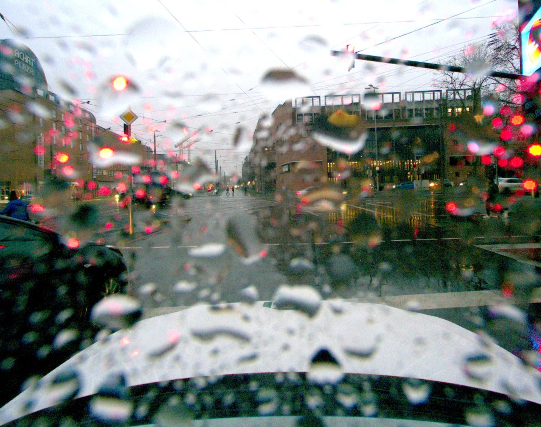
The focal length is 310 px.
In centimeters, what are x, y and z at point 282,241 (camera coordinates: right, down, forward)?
(34, 72, 842)

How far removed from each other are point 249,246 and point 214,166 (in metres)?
51.4

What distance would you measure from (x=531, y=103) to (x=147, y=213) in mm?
15413

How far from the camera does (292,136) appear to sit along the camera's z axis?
6553cm

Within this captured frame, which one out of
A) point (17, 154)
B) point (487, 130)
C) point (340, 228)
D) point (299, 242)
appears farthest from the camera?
point (17, 154)

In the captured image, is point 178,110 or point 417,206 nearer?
point 178,110

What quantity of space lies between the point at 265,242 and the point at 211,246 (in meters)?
1.47

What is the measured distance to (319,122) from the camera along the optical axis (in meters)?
65.3

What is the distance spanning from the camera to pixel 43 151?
2454 inches

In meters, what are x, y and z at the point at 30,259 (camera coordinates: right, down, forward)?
(-2.11, 0.39, 2.91)

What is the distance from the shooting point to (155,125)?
427 inches

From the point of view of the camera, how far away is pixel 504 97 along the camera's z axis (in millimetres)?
12242

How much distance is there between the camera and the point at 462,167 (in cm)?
6173

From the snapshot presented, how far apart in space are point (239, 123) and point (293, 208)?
10580 millimetres

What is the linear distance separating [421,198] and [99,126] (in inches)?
951

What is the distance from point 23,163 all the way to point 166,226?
60381 millimetres

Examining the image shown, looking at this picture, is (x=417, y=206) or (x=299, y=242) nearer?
(x=299, y=242)

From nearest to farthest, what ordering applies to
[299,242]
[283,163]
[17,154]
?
[299,242], [17,154], [283,163]

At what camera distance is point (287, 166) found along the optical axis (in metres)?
71.1

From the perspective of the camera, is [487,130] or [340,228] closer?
[340,228]

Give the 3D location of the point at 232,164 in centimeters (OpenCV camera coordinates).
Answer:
(-695, -892, 5768)

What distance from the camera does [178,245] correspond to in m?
8.08

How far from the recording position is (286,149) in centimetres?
6992
